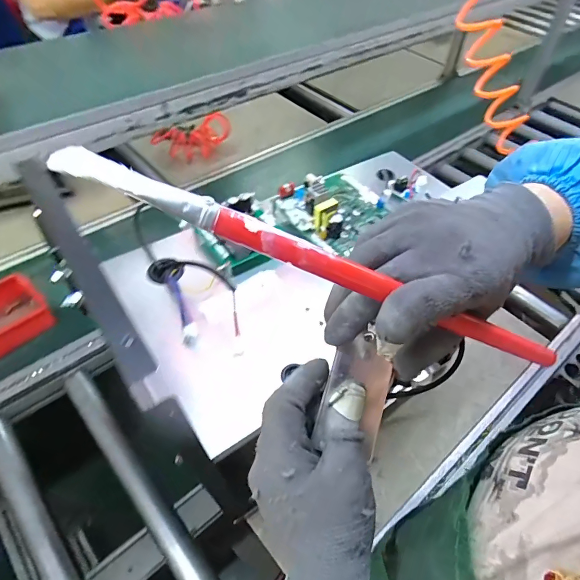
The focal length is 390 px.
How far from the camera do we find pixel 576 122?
1.406 meters

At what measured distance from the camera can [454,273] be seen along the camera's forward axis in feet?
0.640

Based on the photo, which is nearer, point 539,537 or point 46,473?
point 539,537

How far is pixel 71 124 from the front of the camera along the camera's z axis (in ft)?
1.927

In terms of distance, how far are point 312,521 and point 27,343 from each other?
30.66 inches

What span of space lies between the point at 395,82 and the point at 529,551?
5.327 feet

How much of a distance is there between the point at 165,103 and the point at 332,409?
590 millimetres

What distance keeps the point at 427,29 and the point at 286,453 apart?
3.283 ft

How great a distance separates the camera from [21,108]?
2.859ft

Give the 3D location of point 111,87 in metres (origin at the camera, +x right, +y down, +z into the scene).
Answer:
(-0.379, -0.431, 0.899)

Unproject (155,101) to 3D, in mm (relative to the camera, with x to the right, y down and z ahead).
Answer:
(-203, -287, 635)

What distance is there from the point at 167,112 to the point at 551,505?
0.694 metres

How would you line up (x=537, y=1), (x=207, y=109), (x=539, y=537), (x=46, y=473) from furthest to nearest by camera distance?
(x=537, y=1) → (x=46, y=473) → (x=207, y=109) → (x=539, y=537)

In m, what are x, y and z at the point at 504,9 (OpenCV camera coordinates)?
(0.591, -0.760, 1.078)

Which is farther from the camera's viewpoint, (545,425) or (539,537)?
(545,425)

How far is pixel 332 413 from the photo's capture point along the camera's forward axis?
0.753ft

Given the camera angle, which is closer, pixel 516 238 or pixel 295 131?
pixel 516 238

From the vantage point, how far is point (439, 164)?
1.217 meters

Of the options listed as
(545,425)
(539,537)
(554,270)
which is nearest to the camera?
(539,537)

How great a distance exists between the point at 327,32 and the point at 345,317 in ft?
4.750

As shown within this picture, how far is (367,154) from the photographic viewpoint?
1.424 meters

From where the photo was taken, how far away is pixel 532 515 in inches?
8.07

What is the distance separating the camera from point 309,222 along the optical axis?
508 millimetres
